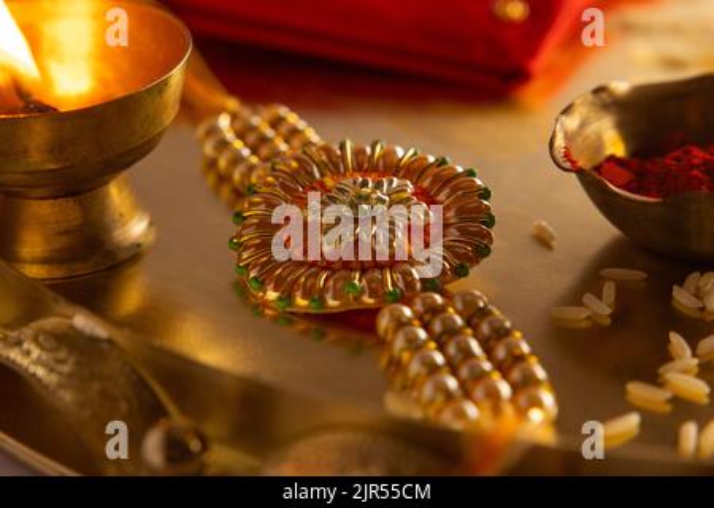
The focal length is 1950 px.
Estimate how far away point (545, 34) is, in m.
0.341
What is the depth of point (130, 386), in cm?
25.2
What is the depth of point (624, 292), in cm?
26.9
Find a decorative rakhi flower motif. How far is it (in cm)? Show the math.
Pixel: (357, 196)
Endpoints: (230, 243), (487, 205)
Span in the image = √((487 − 230)² + (243 − 205)²) = 260 px
Real span ≈ 3.6 cm
Distance = focal length × real span ÷ span in the image = 1950 × 3.6 ÷ 260 = 27.0 cm
